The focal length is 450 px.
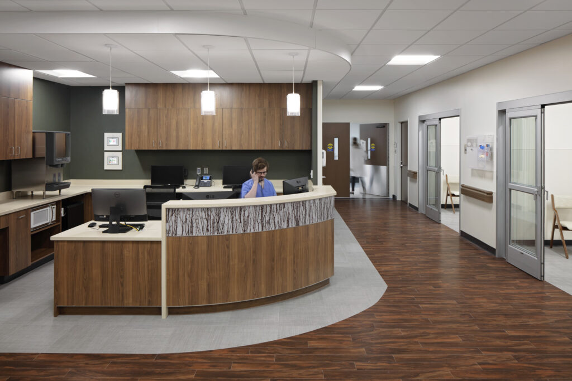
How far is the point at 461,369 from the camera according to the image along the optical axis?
120 inches

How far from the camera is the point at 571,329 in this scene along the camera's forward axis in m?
3.69

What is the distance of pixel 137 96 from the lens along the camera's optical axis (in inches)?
293

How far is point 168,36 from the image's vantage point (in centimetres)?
423

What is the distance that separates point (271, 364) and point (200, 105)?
525 cm

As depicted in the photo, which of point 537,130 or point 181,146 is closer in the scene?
point 537,130

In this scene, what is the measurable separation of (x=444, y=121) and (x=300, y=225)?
25.8 feet

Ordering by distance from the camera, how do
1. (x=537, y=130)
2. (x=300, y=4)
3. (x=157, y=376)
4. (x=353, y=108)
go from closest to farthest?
(x=157, y=376)
(x=300, y=4)
(x=537, y=130)
(x=353, y=108)

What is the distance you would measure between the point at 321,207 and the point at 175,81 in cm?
379

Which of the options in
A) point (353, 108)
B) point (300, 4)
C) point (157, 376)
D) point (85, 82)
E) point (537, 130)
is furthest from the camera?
point (353, 108)

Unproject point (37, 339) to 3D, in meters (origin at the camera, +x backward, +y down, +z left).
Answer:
(-3.51, 1.15, 1.92)

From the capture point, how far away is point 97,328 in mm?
3717

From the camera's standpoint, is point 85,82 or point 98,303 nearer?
point 98,303

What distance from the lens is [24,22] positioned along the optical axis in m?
4.10

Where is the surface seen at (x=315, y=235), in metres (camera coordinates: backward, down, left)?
(-4.55, 0.45, -0.30)

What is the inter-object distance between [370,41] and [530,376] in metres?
3.49

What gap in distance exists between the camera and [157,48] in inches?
187

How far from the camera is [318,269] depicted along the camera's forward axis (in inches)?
182

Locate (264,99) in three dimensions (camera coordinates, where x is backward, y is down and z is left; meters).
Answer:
(-7.41, -1.48, 0.35)

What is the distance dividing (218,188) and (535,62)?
4.86 metres

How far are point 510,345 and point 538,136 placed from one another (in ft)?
8.47

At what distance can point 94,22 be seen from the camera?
4.08m
